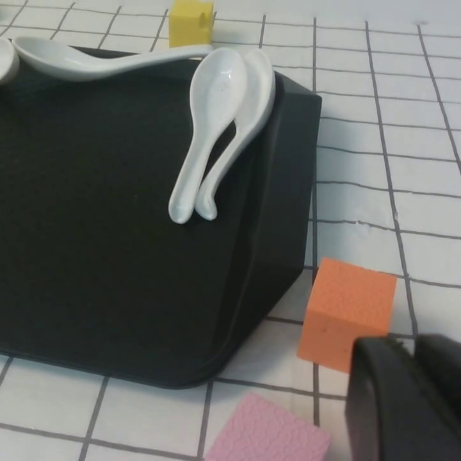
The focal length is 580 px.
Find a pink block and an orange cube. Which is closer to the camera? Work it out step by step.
Pink block: at (267, 432), depth ≈ 21.8 cm
Orange cube: at (344, 310), depth ≈ 26.2 cm
Comparison: 21.8 < 26.2
Answer: pink block
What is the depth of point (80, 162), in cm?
39.9
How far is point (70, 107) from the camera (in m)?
0.451
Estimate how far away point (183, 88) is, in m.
0.472
